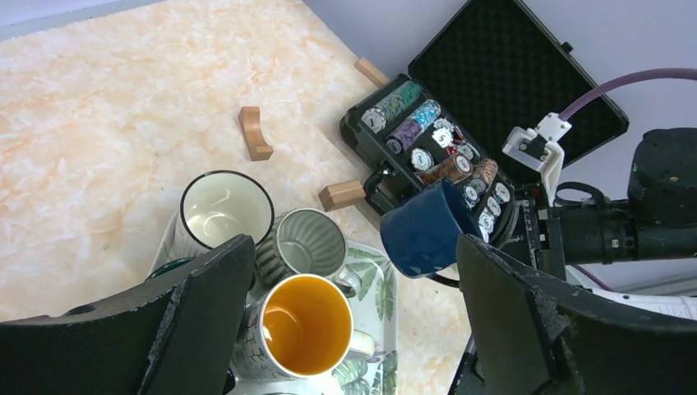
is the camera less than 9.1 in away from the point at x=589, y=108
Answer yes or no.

No.

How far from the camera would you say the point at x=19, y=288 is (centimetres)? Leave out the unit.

32.1

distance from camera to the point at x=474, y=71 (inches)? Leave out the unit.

24.8

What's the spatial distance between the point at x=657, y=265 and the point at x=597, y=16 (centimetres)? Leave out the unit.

49.6

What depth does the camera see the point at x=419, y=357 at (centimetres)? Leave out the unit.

49.5

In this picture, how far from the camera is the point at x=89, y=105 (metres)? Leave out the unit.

0.420

